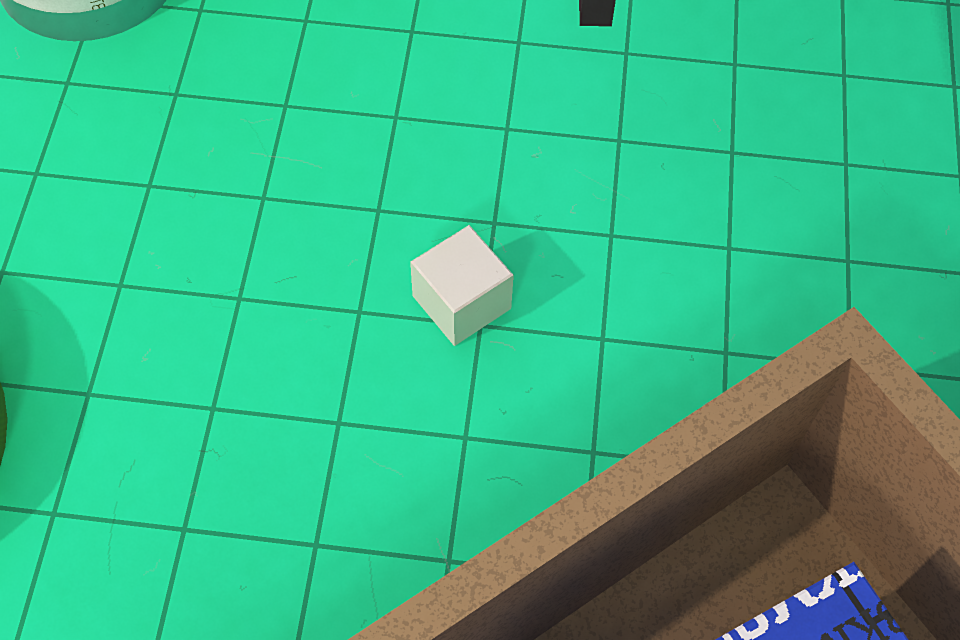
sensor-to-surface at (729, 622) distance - 36 cm
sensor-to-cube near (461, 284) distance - 39 cm
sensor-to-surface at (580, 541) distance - 30 cm
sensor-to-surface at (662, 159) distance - 44 cm
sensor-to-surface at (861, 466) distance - 35 cm
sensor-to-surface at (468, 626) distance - 30 cm
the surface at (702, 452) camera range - 31 cm
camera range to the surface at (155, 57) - 46 cm
